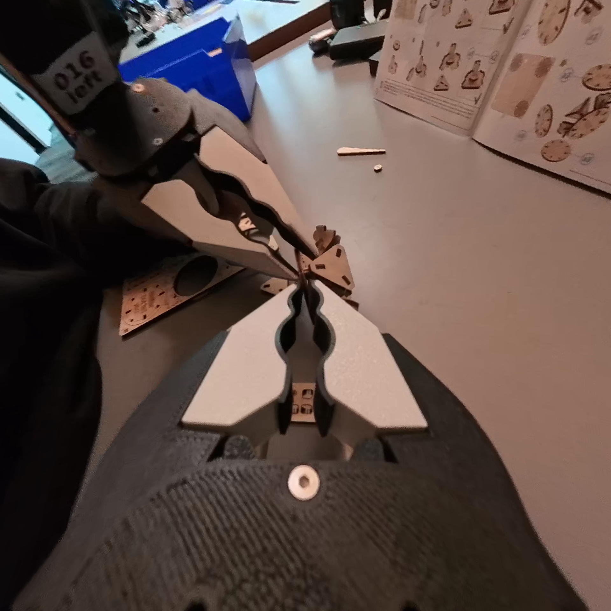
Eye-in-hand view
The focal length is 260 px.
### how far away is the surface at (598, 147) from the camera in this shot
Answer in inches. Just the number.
7.2

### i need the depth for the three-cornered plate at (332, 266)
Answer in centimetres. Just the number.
14.8

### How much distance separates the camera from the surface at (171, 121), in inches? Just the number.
6.1

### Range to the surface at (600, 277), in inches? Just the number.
6.4

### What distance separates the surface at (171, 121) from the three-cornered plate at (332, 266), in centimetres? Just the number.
13.1

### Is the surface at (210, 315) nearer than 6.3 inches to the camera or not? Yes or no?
No

